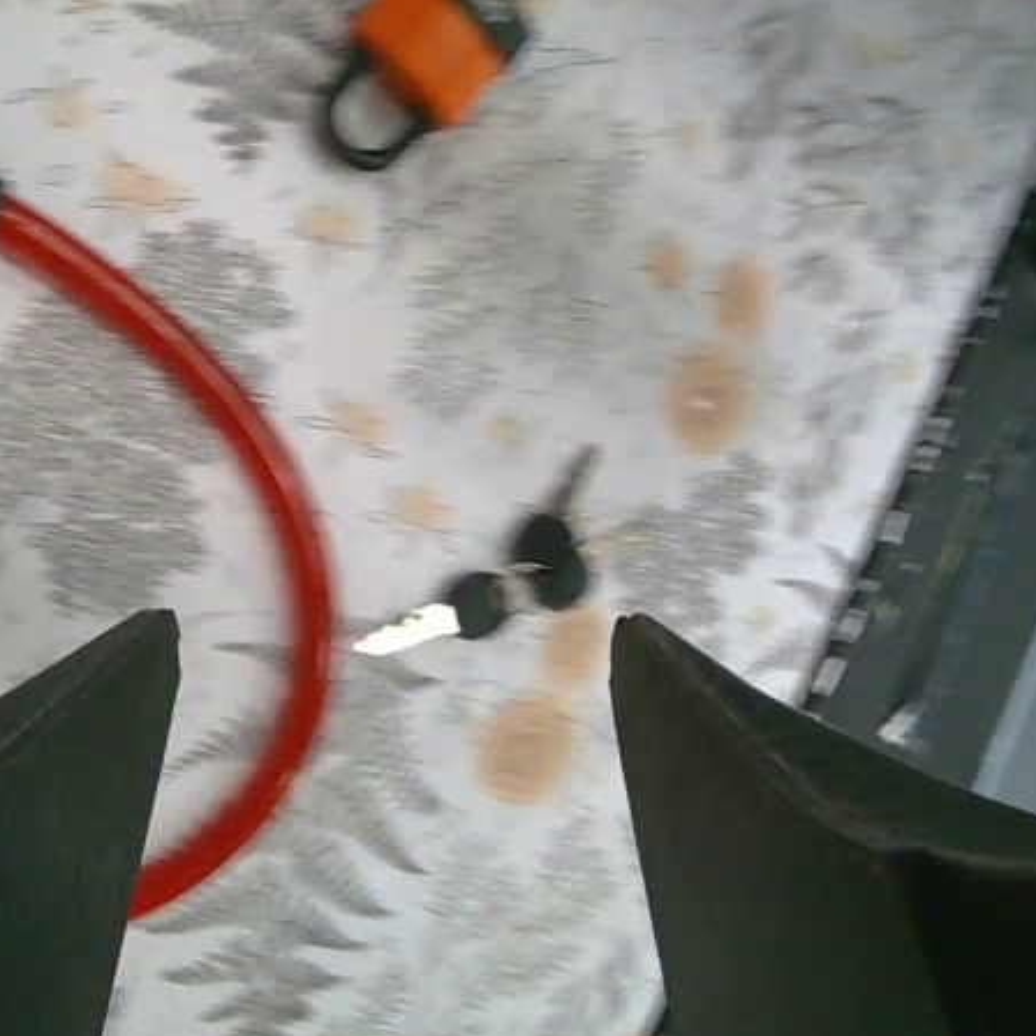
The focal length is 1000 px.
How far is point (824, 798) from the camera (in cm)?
8.0
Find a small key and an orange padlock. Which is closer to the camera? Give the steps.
Small key: at (468, 616), depth ≈ 33.4 cm
Orange padlock: at (442, 26), depth ≈ 29.7 cm
Comparison: 29.7 < 33.4
Closer: orange padlock
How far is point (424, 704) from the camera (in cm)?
33.7
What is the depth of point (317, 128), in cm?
30.4
